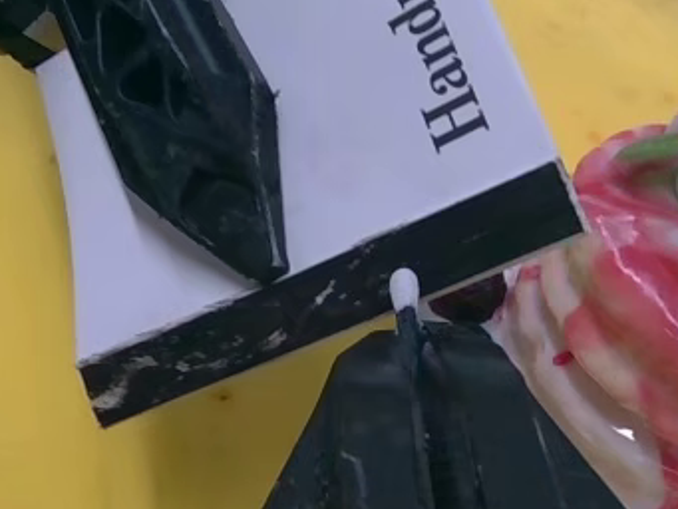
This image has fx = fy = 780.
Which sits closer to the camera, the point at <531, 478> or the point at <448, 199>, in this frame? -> The point at <531, 478>
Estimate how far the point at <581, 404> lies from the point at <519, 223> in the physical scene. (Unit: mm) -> 79 mm
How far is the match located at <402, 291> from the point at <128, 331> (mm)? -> 48 mm
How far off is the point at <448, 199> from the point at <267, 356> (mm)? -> 37 mm
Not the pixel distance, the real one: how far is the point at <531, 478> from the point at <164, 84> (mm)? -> 91 mm
